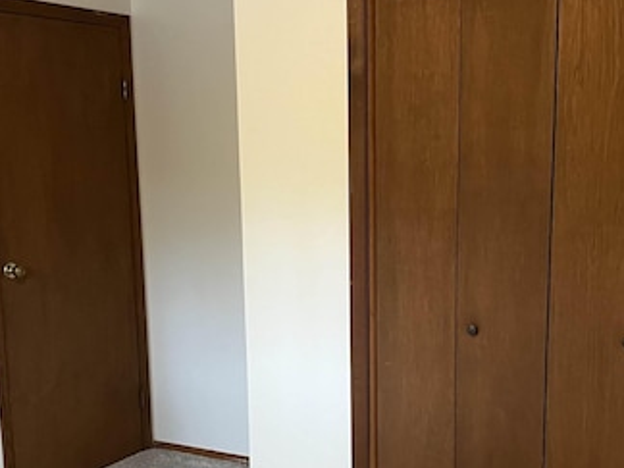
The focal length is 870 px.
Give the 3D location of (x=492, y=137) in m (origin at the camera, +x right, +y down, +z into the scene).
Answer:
(0.54, -0.29, 2.67)

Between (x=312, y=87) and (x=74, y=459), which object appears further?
(x=74, y=459)

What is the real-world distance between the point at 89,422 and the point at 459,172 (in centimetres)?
223

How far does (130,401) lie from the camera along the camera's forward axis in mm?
4243

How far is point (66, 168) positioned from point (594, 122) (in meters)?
2.29

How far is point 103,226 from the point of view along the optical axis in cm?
405

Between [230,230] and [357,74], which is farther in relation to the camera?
[230,230]

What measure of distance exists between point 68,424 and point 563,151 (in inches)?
98.8

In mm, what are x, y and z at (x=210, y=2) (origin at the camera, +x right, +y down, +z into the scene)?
(-446, -1014, 3985)

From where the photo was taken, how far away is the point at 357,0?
9.28 feet

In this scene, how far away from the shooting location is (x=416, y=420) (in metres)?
2.89

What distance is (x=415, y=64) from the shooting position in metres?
2.78

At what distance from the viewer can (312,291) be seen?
3022 mm

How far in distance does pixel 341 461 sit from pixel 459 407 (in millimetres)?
498

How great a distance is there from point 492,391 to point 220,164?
1.82 meters

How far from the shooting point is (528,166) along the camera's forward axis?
262 centimetres

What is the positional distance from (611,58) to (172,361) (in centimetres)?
260

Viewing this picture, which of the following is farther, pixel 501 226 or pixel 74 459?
pixel 74 459

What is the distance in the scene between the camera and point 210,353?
4163 mm

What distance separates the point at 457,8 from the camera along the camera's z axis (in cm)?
270

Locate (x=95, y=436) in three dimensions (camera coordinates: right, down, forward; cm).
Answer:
(-102, 95, 404)
